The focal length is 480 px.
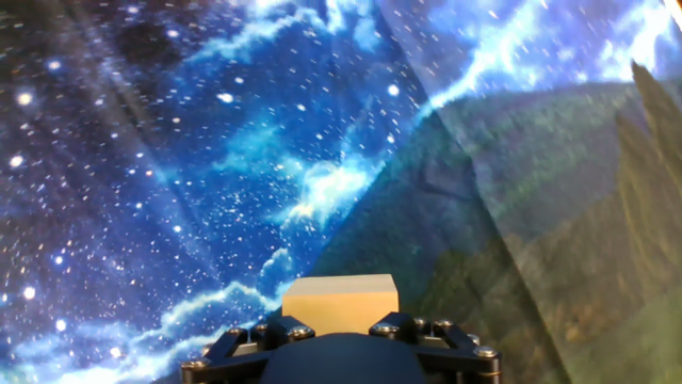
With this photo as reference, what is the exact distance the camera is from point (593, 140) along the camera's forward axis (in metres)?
0.400

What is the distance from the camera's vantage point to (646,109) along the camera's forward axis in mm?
402

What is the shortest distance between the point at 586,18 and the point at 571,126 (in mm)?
91

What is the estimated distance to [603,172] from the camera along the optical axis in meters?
0.400

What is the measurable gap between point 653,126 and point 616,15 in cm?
9.7

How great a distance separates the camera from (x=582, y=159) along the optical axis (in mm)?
398

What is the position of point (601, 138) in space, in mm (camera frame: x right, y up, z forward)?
(212, 50, 400)

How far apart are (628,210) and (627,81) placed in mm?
107

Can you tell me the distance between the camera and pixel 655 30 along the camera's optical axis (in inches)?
15.77

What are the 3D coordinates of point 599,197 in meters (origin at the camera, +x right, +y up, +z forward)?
(0.209, 0.001, 0.398)

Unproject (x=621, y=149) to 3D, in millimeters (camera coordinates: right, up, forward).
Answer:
(230, 41, 402)

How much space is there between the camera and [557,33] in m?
0.400

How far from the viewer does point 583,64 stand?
0.400 meters

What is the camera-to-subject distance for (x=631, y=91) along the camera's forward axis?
15.79 inches

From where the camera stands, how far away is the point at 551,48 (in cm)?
39.9
